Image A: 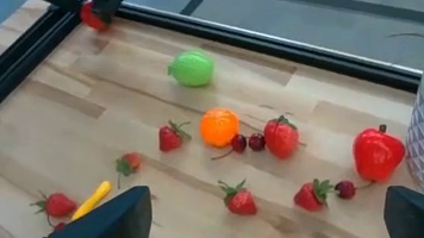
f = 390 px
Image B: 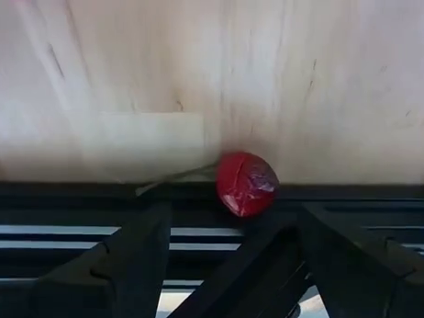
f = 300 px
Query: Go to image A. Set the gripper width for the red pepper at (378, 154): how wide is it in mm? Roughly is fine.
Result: 57 millimetres
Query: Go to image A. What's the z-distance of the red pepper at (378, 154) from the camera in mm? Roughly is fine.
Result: 431 millimetres
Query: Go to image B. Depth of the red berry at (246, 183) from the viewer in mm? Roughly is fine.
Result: 103 millimetres
